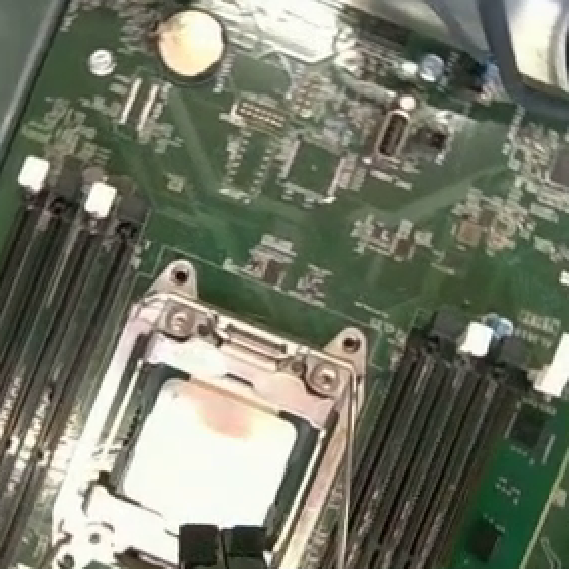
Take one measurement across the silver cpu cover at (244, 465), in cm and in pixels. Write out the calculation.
True size ≈ 7.7 cm
Opposite edges: (90, 407), (329, 497)
Size in the image = sqrt((329 - 90)^2 + (497 - 407)^2) = 255 px
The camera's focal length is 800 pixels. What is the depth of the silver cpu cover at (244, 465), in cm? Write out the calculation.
Depth = focal length * true size / size in the image = 800 * 7.7 / 255 = 24.2 cm
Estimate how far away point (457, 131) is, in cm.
24.4
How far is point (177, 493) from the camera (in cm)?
23.5
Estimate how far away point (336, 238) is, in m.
0.244
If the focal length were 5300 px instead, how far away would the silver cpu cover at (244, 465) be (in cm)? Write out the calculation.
Depth = focal length * true size / size in the image = 5300 * 7.7 / 255 = 160.0 cm
